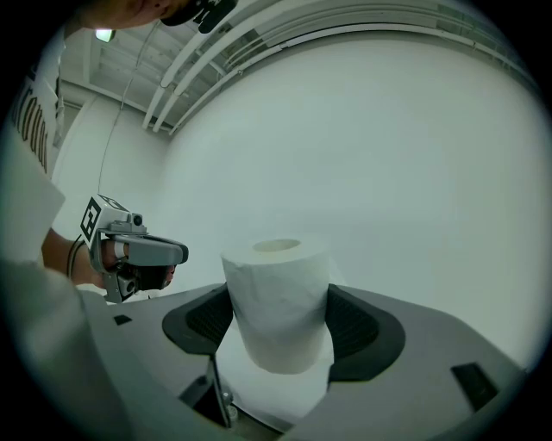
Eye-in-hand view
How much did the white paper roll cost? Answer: I can't tell from the photo.
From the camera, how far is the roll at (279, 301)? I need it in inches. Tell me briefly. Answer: Close to 2.6 inches.
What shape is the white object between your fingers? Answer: It is a cylinder with a round opening in its top.
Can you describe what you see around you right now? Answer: My gripper's dark fingers are on either side of a white paper roll, with a plain pale wall behind it. To the left, a person's hand is at another grey gripper-like device with a black and white marker on it. Pipes or beams run along the ceiling above.
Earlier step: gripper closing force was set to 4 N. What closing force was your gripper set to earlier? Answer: 4 N
